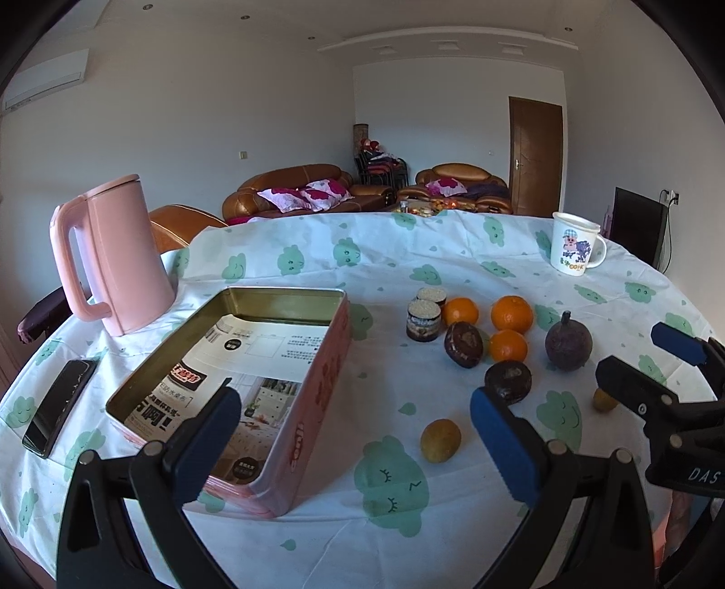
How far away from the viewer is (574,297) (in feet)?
1.039

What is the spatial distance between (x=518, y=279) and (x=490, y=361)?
20.6 cm

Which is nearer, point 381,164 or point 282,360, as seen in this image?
point 282,360

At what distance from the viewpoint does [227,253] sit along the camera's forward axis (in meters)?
0.431

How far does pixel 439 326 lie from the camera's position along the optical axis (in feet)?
0.914

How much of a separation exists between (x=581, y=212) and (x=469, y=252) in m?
3.891

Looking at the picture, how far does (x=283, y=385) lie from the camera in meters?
0.221

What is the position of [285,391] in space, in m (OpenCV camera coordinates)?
(-0.057, 0.067, 0.216)

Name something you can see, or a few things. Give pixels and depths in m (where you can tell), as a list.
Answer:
- pink kettle [113,254]
- open pink tin [317,390]: 0.182 m
- purple stemmed fruit [567,345]: 0.190 m
- black phone [61,415]

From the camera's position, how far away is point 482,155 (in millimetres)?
3461

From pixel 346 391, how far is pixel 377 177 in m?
4.193

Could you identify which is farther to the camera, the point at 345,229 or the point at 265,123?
the point at 265,123

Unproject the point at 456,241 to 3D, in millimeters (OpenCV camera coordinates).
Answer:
(179, -121, 456)

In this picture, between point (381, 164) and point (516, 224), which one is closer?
point (516, 224)

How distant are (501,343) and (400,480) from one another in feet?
0.469

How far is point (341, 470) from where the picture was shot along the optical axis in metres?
0.156

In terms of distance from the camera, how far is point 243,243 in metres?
0.439

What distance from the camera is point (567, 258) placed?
375 millimetres
